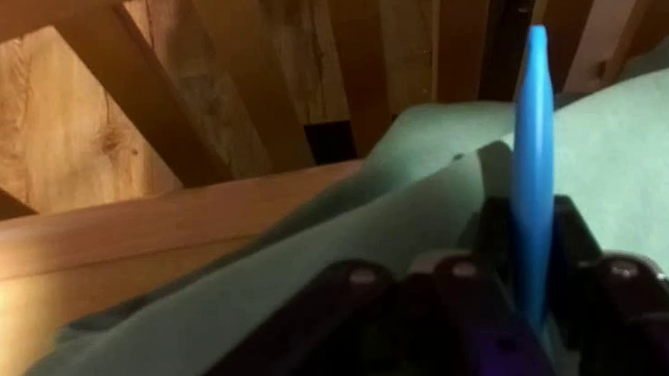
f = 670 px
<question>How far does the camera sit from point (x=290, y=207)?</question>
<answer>About 25 cm</answer>
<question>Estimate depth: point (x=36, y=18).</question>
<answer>About 22 cm</answer>
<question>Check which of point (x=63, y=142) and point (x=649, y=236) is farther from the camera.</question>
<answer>Point (x=63, y=142)</answer>
